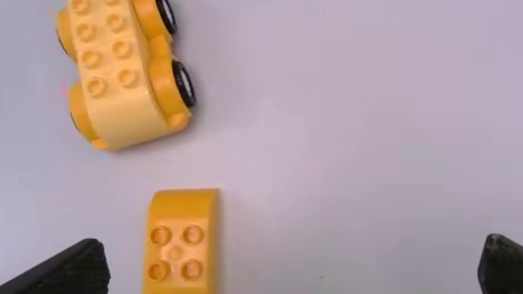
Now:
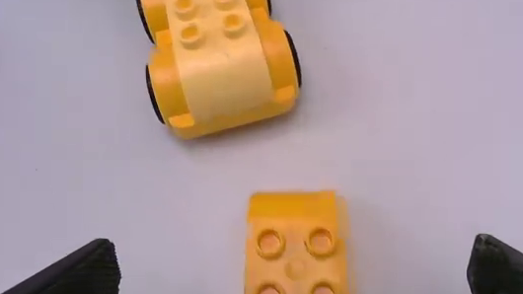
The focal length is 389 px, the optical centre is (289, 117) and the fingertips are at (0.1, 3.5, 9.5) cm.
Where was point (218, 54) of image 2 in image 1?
[116, 102]
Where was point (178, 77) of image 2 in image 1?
[88, 117]
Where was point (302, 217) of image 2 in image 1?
[181, 218]
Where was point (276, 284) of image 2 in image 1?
[163, 263]
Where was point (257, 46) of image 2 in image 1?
[146, 94]
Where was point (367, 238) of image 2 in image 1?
[239, 219]
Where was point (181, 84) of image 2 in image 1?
[90, 122]
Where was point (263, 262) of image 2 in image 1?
[156, 248]
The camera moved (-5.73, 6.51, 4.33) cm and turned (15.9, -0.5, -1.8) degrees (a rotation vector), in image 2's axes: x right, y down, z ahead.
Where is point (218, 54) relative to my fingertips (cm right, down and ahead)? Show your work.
Match in image 1: (116, 102)
Lens distortion: small
Without the rotation = (116, 102) rotated by (-15.9, 0.5, 1.8) degrees = (114, 206)
Parallax in y = 206 − 54 = 152 px
Pixels from centre = 206 − 117 = 89 px
Depth = (focal length × move down − pixels from centre × move ahead) / parallax = (389 × 6.51 − 89 × 4.33) / 152 = (2532.39 − 385.37) / 152 = 2147.02 / 152 = 14.1 cm
Right of the camera = (x − centre x) × depth / focal length = (218 − 289) × 14.1 / 389 = -2.6 cm
Down from the camera = (y − centre y) × depth / focal length = (54 − 117) × 14.1 / 389 = -2.3 cm
Offset = (right, down, depth) − fingertips = (-2.6, -2.3, 14.1) − (0.1, 3.5, 9.5) = (-2.7, -5.8, 4.6) cm
Would closing now pinch that exact spot? no
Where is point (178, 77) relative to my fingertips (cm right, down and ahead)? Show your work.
Match in image 1: (88, 117)
Lens distortion: small
Without the rotation = (88, 117) rotated by (-15.9, 0.5, 1.8) degrees = (83, 221)
Parallax in y = 221 − 77 = 144 px
Pixels from centre = 221 − 117 = 104 px
Depth = (focal length × move down − pixels from centre × move ahead) / parallax = (389 × 6.51 − 104 × 4.33) / 144 = (2532.39 − 450.32) / 144 = 2082.07 / 144 = 14.5 cm
Right of the camera = (x − centre x) × depth / focal length = (178 − 289) × 14.5 / 389 = -4.1 cm
Down from the camera = (y − centre y) × depth / focal length = (77 − 117) × 14.5 / 389 = -1.5 cm
Offset = (right, down, depth) − fingertips = (-4.1, -1.5, 14.5) − (0.1, 3.5, 9.5) = (-4.2, -5.0, 5.0) cm
Would closing now pinch that exact spot? no
